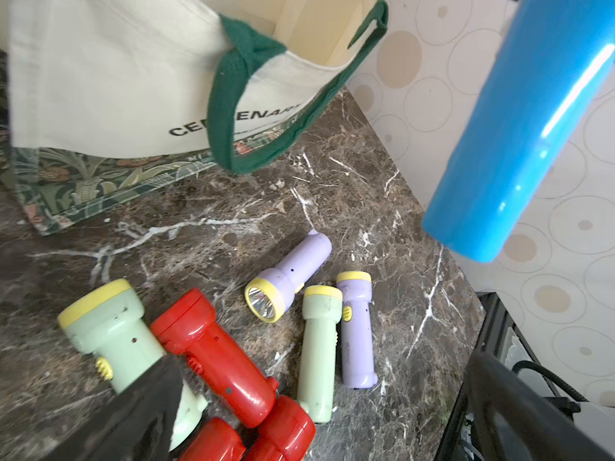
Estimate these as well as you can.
Question: Reading the image line by line, starting at the top like a page of text, which of the pale green flashlight located at (323,298) or the green handle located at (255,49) comes later?
Answer: The pale green flashlight.

Question: Which edge should a side-to-side scan start from, left or right, if the lilac flashlight located at (354,284) is meant to come ahead of the green handle?
Answer: Right.

Question: If you scanned the image starting at its left edge, which would you reach last, the green handle or the lilac flashlight located at (354,284)?
Answer: The lilac flashlight.

